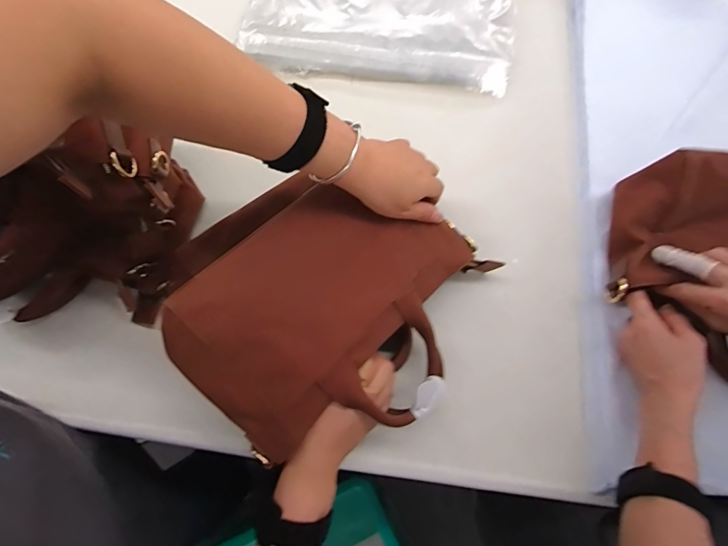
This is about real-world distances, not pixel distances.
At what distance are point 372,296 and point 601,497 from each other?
0.313 m

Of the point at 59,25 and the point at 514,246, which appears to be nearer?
the point at 59,25

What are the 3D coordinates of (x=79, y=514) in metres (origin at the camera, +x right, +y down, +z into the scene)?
(-0.211, 0.179, 0.290)

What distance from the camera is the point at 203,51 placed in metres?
0.239

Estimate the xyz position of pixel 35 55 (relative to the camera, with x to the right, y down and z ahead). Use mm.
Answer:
(-160, -106, 191)

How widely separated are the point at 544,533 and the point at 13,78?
1.046 meters

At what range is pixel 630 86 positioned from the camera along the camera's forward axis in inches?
21.69

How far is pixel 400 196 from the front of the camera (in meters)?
0.381

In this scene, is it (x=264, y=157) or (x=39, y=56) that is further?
(x=264, y=157)

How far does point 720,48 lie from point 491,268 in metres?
0.492

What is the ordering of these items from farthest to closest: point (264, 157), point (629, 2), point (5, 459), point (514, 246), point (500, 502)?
point (500, 502) > point (629, 2) > point (514, 246) > point (264, 157) > point (5, 459)

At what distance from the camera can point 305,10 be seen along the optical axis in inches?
24.10

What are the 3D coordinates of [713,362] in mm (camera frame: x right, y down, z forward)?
(378, 97, 423)

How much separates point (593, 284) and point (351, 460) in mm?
343

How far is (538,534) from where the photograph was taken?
83.6 cm

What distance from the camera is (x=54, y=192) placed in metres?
0.388

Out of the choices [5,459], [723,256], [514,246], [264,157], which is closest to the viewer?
[5,459]

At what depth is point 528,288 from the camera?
480 millimetres

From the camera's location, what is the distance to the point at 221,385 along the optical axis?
13.49 inches

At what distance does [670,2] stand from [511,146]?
356 mm

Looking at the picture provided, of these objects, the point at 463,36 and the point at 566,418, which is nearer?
the point at 566,418

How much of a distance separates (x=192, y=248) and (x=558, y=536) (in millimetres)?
879

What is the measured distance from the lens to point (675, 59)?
0.556 m
